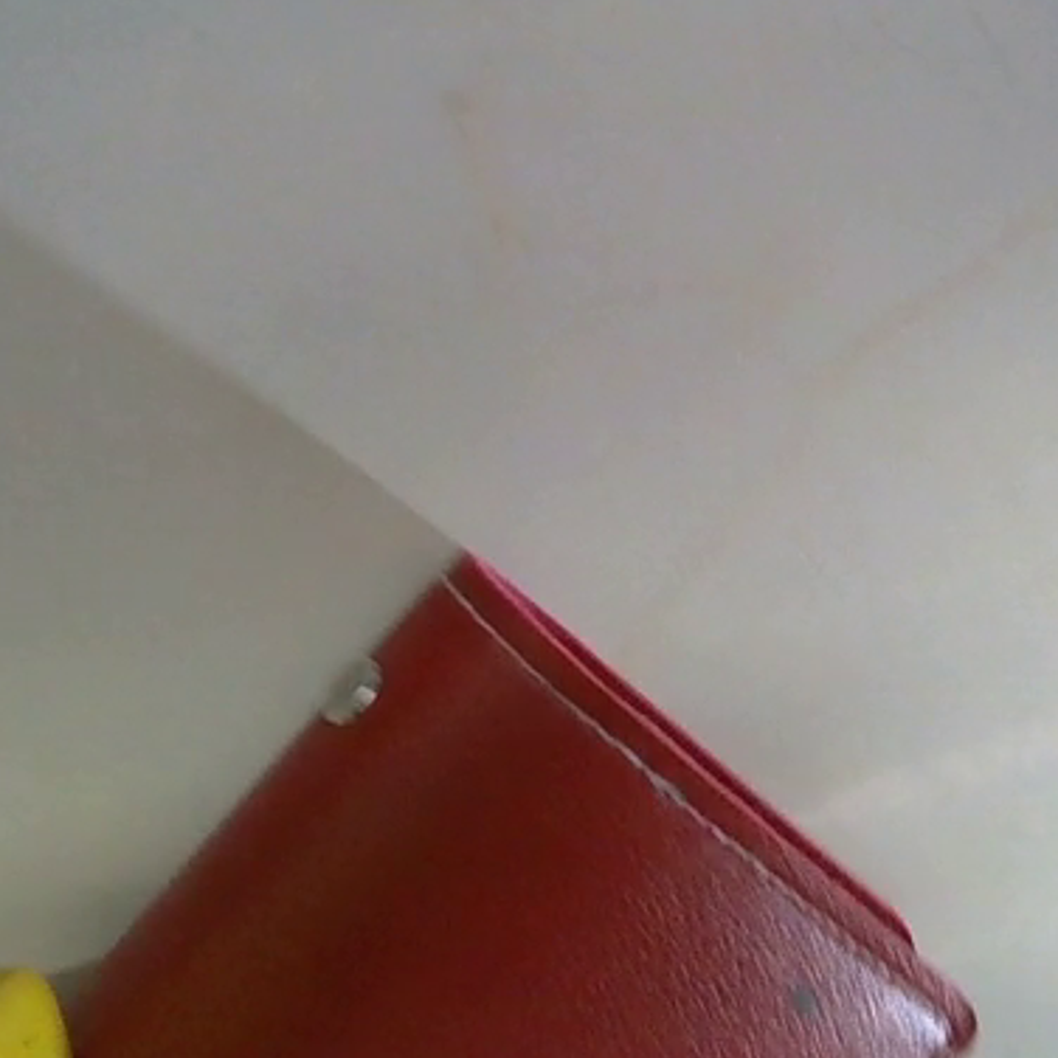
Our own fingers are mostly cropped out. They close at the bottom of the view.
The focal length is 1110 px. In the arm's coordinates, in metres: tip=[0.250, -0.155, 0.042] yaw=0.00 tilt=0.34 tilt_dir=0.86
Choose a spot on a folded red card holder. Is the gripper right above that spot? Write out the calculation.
Folded red card holder: pixel (513, 980)
Where the gripper would land: (584, 949)
Error right in the picture ≈ -0.006 m
Error up in the picture ≈ -0.003 m
Picture right, in the arm's axes = (cos(yaw), sin(yaw)) = (cos(0.00), sin(0.00)) = (1.000, 0.000)
Picture up, in the arm's axes = (-sin(yaw), cos(yaw)) = (0.000, 1.000)
Move = error right × picture right + error up × picture up = -0.006 × (1.000, 0.000) + (-0.003) × (0.000, 1.000) = (-0.006, -0.003) m
New position = tip + move = (0.250, -0.155) + (-0.006, -0.003) = (0.244, -0.158) m
Length of the move = √((-0.006)² + (-0.003)²) = 0.007 m
Lined up (within 0.02 m)? 0.007 < 0.02, so yes
